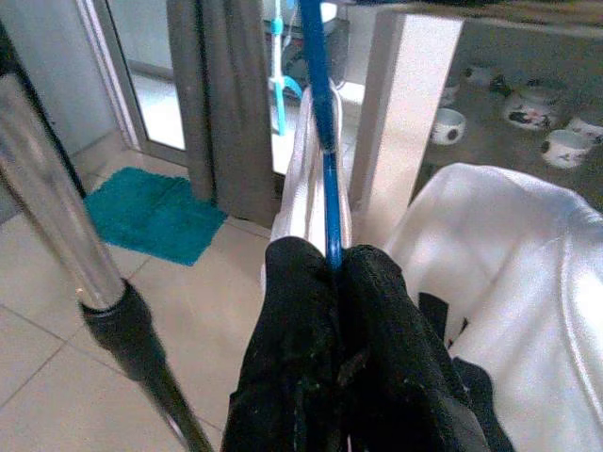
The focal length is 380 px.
Operator: How far into the scene is the spot at (213, 160), counting from the camera? Use millimeters. Roughly is fine.
Robot: 1061
Operator: distance camera the spot at (105, 327)
Use millimeters. Roughly is fine.
Robot: 189
Operator: Guess how far the spot at (561, 153) is from the lens. Use millimeters. Roughly is fine.
Robot: 531
